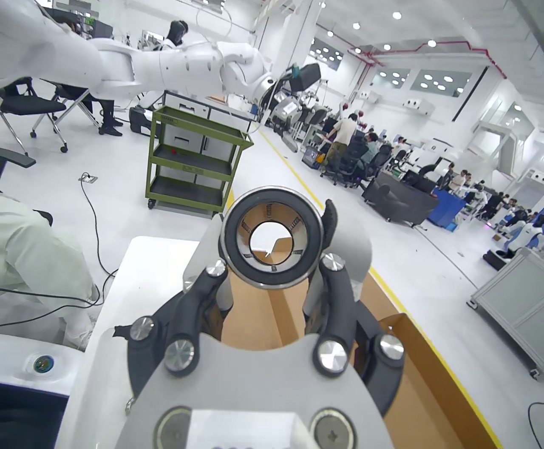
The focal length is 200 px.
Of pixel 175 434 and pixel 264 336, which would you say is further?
pixel 264 336

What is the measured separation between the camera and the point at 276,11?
192.35 inches

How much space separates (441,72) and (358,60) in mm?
2175

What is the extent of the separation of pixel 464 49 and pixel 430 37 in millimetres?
816

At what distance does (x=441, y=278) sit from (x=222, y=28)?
7.225m

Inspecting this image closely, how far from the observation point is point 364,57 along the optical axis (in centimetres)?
558.1

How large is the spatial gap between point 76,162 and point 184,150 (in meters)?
1.051

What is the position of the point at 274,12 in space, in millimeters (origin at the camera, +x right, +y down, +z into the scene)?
(198, -5262, 4929)

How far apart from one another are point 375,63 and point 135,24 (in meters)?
6.577

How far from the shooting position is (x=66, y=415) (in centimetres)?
29.0

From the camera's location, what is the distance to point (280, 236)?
1915 millimetres

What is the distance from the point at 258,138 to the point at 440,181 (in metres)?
3.492

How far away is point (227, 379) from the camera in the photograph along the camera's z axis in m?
0.053

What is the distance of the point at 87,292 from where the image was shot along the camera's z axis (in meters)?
0.671

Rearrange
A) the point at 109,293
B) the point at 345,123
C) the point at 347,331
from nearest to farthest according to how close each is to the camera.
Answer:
the point at 347,331 < the point at 109,293 < the point at 345,123

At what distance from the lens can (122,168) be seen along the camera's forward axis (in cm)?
196.2

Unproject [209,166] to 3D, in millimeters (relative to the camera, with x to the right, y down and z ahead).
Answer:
(-455, -390, 1611)

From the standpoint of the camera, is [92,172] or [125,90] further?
[92,172]

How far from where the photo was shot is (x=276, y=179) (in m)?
2.974

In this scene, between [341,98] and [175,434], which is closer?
[175,434]

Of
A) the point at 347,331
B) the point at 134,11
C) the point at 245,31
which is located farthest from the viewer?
the point at 245,31

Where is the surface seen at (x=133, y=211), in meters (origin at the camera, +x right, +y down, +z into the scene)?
(-1.035, -0.035, 1.552)

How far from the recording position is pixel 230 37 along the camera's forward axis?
5328mm
